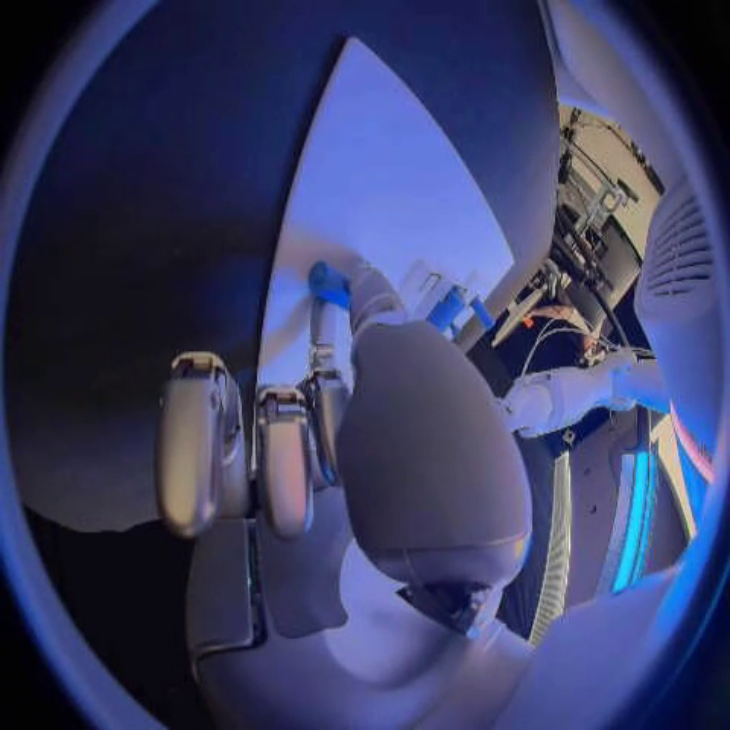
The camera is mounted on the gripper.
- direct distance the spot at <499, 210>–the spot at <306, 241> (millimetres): 193
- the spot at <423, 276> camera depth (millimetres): 150
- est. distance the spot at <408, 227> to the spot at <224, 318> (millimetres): 116
